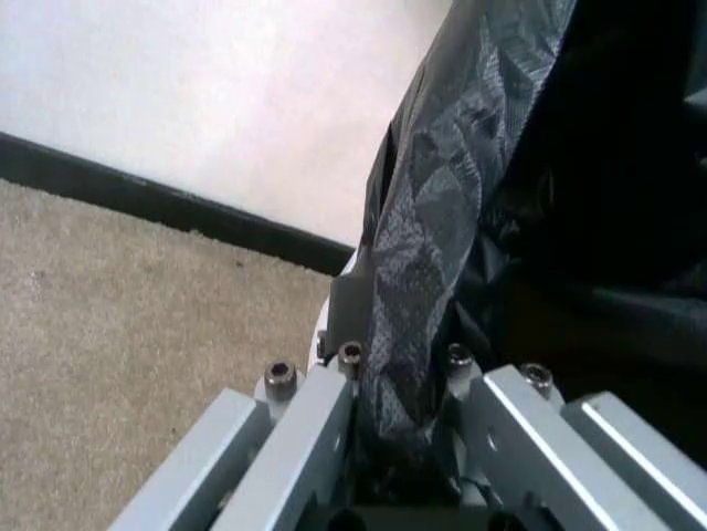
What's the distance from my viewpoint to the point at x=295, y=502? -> 2.5 in
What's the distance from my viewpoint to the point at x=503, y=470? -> 3.1 in
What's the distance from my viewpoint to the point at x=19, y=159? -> 18.8 in
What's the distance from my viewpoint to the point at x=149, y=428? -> 14.9 in
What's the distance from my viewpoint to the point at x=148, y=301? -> 18.2 in
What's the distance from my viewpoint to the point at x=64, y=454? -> 13.4 in
